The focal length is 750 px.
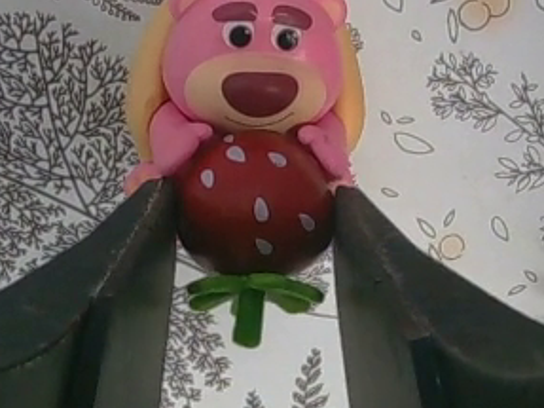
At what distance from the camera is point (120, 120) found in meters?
0.177

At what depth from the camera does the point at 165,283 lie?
0.446ft

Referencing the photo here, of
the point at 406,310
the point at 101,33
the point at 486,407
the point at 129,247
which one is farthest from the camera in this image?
the point at 101,33

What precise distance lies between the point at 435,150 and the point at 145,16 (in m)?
0.081

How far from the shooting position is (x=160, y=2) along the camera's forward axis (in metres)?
0.168

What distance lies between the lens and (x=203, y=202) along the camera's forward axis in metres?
0.138

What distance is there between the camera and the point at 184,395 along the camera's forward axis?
0.207m

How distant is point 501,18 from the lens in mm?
181

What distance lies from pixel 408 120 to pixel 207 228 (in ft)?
0.237

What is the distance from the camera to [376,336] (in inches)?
3.76

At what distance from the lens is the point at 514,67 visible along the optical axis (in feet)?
0.611

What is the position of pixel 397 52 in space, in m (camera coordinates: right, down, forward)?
(0.031, -0.037, 0.180)

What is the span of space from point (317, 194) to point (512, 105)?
0.077m

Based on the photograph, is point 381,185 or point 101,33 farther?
point 381,185

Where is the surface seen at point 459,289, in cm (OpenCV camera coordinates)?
(2.3, 1.0, 9.4)

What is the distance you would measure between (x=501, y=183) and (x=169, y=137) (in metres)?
0.095

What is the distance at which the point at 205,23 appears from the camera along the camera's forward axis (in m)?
0.143

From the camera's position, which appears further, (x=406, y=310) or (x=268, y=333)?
(x=268, y=333)

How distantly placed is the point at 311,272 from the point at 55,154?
7.2 centimetres

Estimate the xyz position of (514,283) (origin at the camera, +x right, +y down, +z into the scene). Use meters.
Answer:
(0.067, 0.021, 0.210)

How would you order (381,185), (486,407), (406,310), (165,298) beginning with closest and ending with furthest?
(486,407) < (406,310) < (165,298) < (381,185)

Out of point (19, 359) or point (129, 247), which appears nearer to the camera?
point (19, 359)

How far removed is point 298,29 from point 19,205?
0.084 metres
